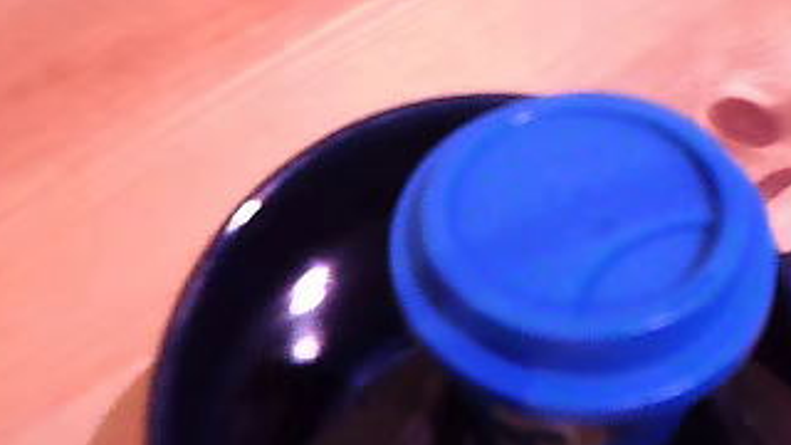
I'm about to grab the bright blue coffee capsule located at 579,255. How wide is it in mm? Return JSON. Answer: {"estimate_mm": 30}
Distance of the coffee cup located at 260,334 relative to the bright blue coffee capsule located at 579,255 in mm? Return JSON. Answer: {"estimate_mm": 72}
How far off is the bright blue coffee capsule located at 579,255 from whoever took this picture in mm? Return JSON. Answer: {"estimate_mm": 92}
